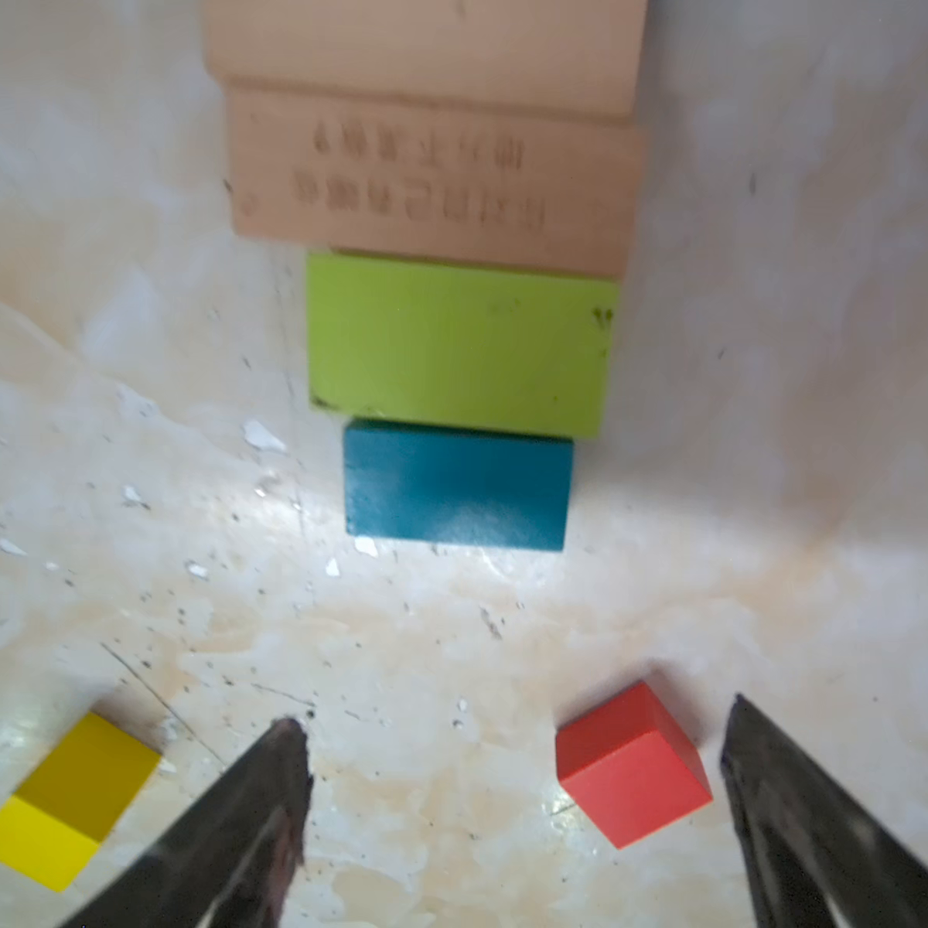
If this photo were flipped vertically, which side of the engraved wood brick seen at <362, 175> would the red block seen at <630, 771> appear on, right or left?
right
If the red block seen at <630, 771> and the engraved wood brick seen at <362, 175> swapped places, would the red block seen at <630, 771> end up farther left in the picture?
yes
